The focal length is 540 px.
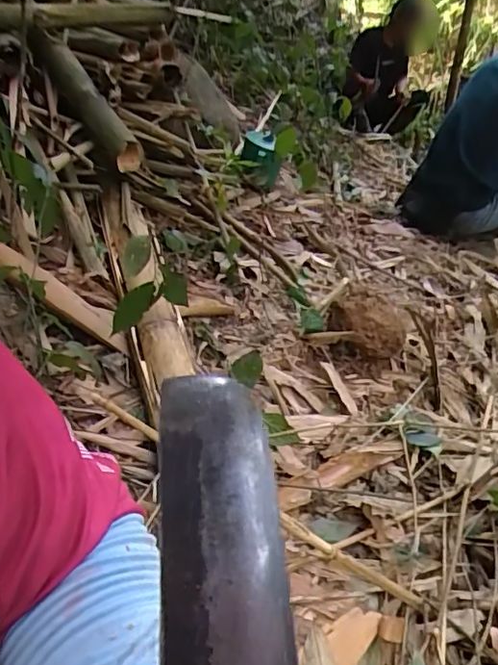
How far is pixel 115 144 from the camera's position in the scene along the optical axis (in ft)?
3.945

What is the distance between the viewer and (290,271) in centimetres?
125.7

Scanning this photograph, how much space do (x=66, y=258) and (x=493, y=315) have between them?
41.24 inches

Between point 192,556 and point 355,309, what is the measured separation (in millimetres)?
951

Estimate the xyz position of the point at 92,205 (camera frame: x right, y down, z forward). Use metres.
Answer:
(-0.355, -0.289, 1.237)

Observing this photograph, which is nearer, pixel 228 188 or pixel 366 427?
pixel 366 427

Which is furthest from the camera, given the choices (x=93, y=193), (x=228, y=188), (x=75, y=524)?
(x=228, y=188)

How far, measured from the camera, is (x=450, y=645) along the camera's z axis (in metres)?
0.660

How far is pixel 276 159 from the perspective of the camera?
1585 millimetres

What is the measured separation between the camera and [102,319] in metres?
0.920

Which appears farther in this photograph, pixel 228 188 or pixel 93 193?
pixel 228 188

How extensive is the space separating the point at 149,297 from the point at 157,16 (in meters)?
1.181

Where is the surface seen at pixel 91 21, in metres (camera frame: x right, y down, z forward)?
(-0.436, -0.862, 1.517)

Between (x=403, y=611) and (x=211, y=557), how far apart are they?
24.92 inches

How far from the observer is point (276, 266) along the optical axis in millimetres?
1265

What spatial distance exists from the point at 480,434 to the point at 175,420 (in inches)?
35.67

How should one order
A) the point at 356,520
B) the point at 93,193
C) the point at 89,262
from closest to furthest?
the point at 356,520
the point at 89,262
the point at 93,193

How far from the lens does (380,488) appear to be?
32.93 inches

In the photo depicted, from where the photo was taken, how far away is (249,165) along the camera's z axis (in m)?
1.502

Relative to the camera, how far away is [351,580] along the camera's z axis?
705 millimetres

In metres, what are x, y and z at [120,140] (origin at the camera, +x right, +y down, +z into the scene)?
(-0.283, -0.421, 1.200)

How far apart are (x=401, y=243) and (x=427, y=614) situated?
1.417 metres

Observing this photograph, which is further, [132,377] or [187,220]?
[187,220]
